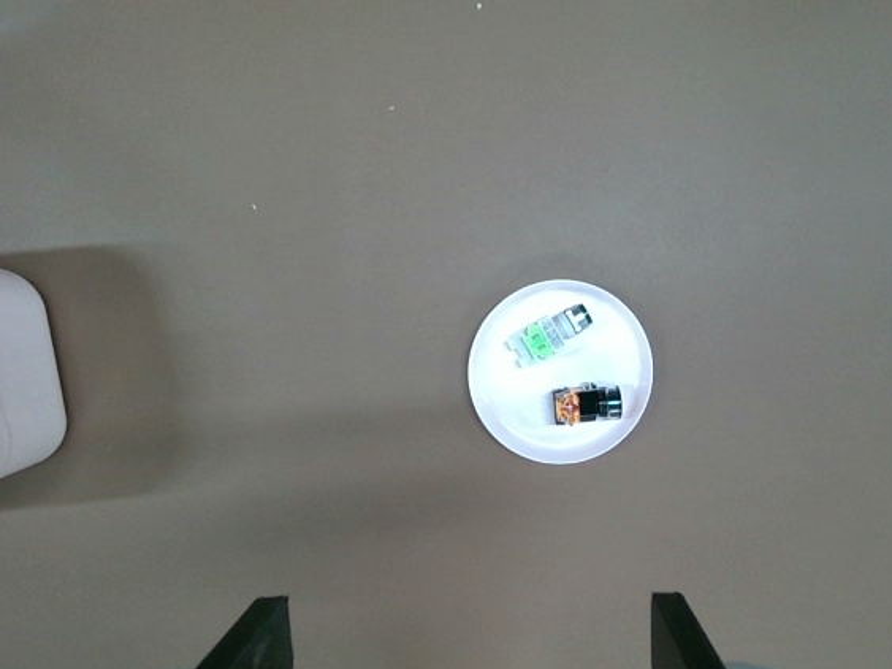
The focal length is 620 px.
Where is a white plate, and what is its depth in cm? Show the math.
Pixel: (610, 352)
Edges: (468, 372), (651, 372)
Size in pixels = 651 − 468 = 183 px
Actual size ≈ 18.4 cm
Distance = focal length × actual size / size in pixels = 620 × 18.4 / 183 = 62.3 cm
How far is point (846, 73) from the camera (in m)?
0.597
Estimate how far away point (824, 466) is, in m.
0.642
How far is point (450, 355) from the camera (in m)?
0.624
